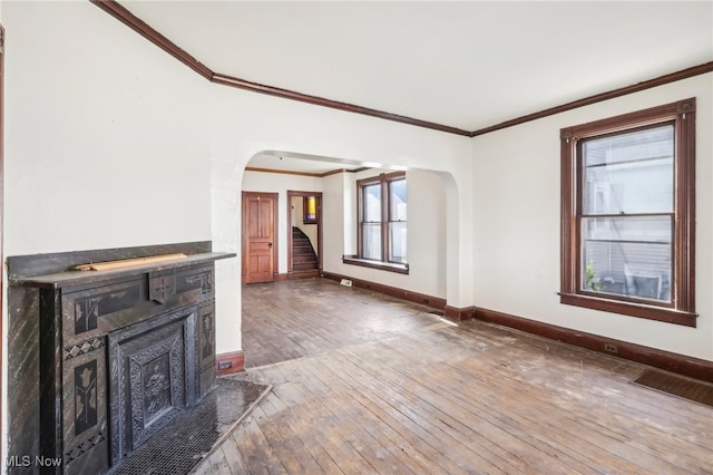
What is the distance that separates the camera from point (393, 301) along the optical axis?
6.13 m

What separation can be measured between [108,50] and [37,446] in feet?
6.99

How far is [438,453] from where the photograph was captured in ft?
6.86

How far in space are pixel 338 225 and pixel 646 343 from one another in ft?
19.7

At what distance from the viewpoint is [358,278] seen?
755 centimetres

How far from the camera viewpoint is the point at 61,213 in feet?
5.80

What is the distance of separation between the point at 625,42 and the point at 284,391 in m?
3.78

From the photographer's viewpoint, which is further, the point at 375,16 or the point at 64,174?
the point at 375,16

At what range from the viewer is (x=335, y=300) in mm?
6250

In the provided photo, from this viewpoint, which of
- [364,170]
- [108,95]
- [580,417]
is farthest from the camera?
[364,170]

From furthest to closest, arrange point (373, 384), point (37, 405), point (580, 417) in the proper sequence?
point (373, 384) → point (580, 417) → point (37, 405)

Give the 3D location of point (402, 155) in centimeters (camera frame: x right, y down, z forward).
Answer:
(58, -102, 433)

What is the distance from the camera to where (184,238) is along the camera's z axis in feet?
8.80

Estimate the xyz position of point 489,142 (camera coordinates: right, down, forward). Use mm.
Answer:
(1851, -1324, 4809)

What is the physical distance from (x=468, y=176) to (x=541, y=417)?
133 inches

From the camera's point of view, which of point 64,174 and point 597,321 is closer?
point 64,174

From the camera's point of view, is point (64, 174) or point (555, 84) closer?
point (64, 174)

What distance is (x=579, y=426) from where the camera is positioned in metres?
2.35

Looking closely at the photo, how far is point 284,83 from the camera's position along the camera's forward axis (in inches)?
127

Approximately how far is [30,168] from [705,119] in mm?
4777

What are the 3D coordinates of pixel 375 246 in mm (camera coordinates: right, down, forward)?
(421, 204, 7465)

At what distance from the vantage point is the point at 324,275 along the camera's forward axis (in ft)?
28.9

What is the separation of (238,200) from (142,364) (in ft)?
5.10
